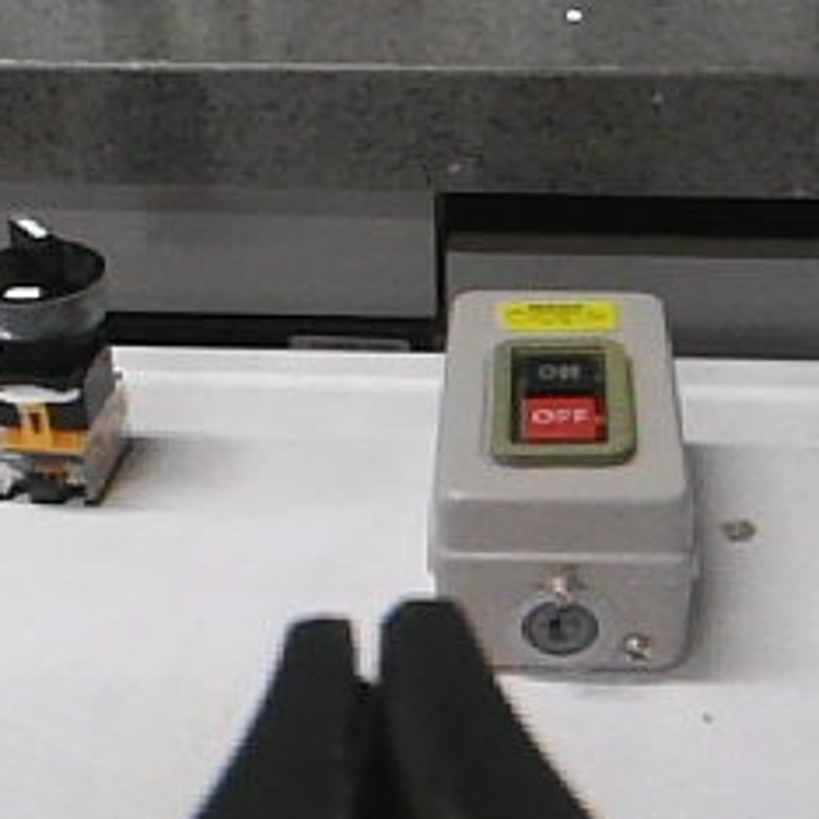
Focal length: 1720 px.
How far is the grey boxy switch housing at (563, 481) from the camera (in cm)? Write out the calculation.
True size ≈ 5.5 cm
Edge pixels: (435, 481), (687, 481)
Apparent size = 687 − 435 = 252 px
Distance = focal length × true size ÷ apparent size = 1720 × 5.5 ÷ 252 = 37.5 cm
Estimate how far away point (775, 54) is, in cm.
49.1
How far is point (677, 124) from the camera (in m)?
0.485
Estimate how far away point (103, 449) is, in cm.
46.7
